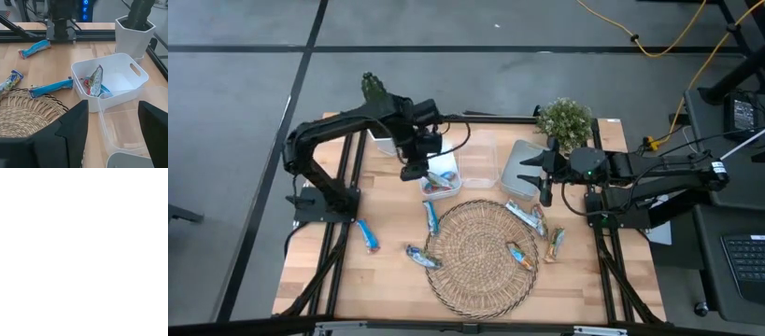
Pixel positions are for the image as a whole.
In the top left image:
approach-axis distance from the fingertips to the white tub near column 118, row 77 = 40 cm.
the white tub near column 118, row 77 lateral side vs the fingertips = Right.
